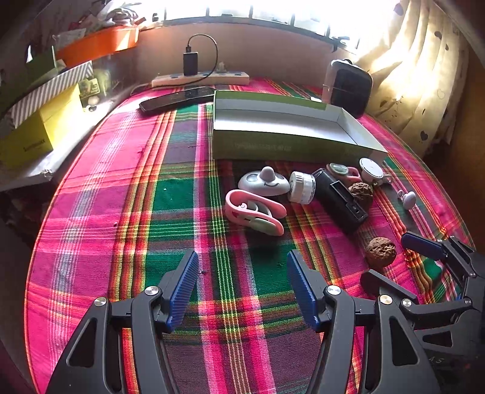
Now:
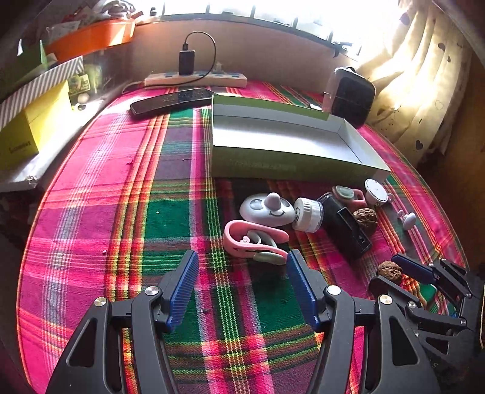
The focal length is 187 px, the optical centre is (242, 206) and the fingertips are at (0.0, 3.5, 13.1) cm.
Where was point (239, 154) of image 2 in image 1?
[238, 137]
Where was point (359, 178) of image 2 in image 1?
[355, 158]
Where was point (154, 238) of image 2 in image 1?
[161, 210]
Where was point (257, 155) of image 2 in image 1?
[254, 138]
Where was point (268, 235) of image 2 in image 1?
[265, 205]
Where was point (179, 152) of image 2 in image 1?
[185, 141]
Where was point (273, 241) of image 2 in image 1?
[269, 211]
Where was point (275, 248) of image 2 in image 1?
[271, 217]
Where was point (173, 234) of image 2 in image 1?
[178, 206]
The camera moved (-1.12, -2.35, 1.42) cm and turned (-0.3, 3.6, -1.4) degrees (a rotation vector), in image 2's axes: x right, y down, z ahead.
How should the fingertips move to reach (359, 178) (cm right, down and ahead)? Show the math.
Match in image 1: (355, 158)
Lens distortion: noticeable, but triangulation still works here
Without the rotation = (355, 158) rotated by (0.3, -3.6, 1.4) degrees = (341, 161)
Parallax in x = 341 − 359 = -18 px
Pixels from centre = 341 − 242 = 99 px
Depth = (focal length × move right − pixels from centre × move ahead) ÷ parallax = (187 × (-1.12) − 99 × 1.42) ÷ (-18) = (-209.44 − 140.58) ÷ (-18) = -350.02 ÷ (-18) = 19.4 cm
Right of the camera ≈ 14.2 cm
Down from the camera ≈ -3.3 cm
Offset = (right, down, depth) − fingertips = (14.2, -3.3, 19.4) − (0.0, 3.5, 13.1) = (14.2, -6.8, 6.3) cm
Between the fingers? no
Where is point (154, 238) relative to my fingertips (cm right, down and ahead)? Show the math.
Match in image 1: (161, 210)
Lens distortion: too large to triangulate
Estimated depth ≈ 13.0 cm
Right of the camera ≈ -6.7 cm
Down from the camera ≈ 2.4 cm
Offset = (right, down, depth) − fingertips = (-6.7, 2.4, 13.0) − (0.0, 3.5, 13.1) = (-6.7, -1.1, -0.1) cm
Between the fingers? no
